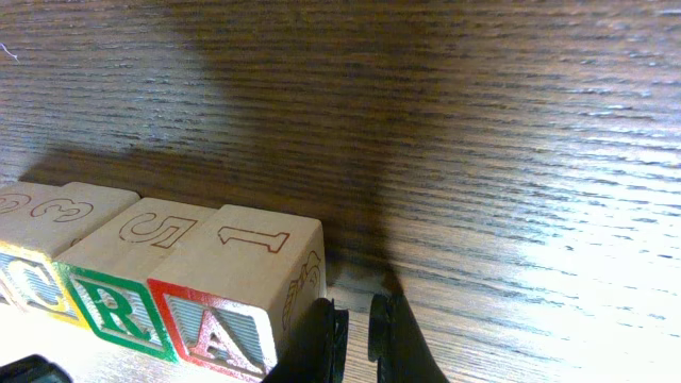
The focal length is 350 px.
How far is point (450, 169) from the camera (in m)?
0.072
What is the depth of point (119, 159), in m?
0.102
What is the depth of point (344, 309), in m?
0.104
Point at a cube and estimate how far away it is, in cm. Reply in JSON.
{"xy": [237, 283], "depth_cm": 7.2}
